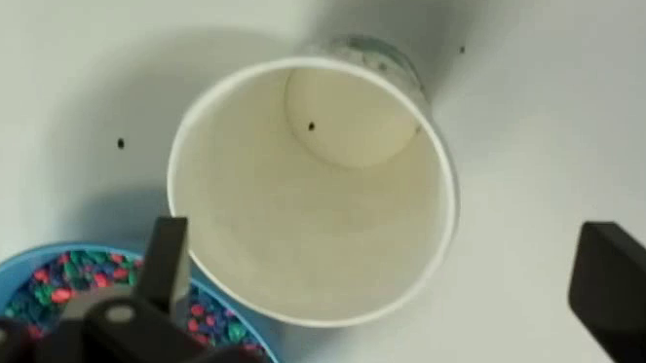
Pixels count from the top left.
### Distance from camera to point x=356, y=36: does it exceed 49 centimetres?
No.

### distance point x=533, y=293 and point x=356, y=36
Measure in cm.
14.3 centimetres.

### Depth to point x=44, y=272, please. Measure in cm.
32.9 centimetres.

### Would you say point x=642, y=133 lies more than 18 centimetres from where the camera is?
Yes.

### Calculate the distance from point x=355, y=97 to point x=561, y=55. Measure in cm.
8.3 centimetres.

